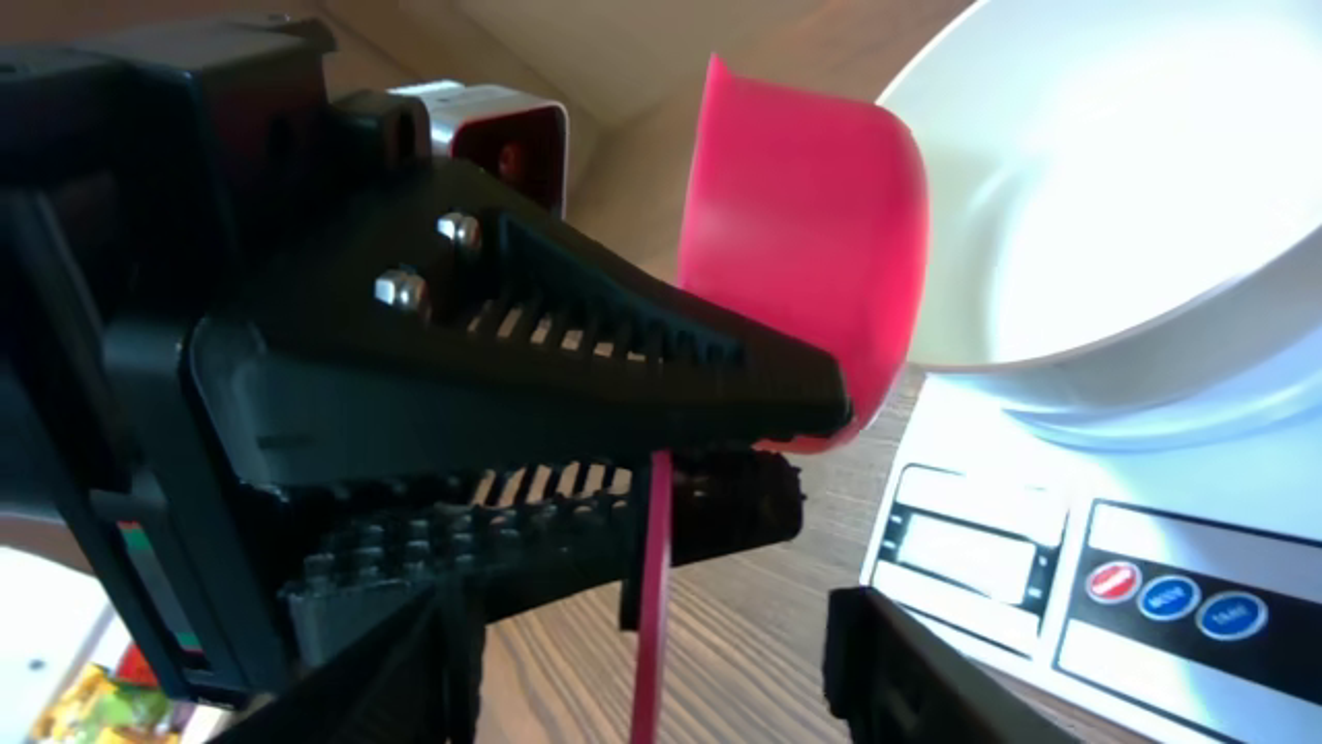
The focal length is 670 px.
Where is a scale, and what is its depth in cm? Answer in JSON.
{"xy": [1112, 571], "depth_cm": 20.2}
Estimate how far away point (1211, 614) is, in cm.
18.0
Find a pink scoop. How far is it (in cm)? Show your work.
Location: (806, 207)
Endpoints: (681, 241), (921, 282)
Size in the image = sqrt((921 - 681)^2 + (282 - 241)^2) = 243 px
Physical size ≈ 4.6 cm
Depth = focal length * physical size / size in the image = 670 * 4.6 / 243 = 12.7 cm
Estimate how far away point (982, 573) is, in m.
0.235
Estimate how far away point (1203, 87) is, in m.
0.223
